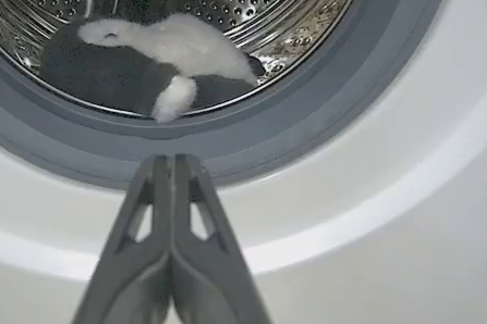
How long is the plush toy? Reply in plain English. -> The estimate for the length of the plush toy is 188 millimeters.
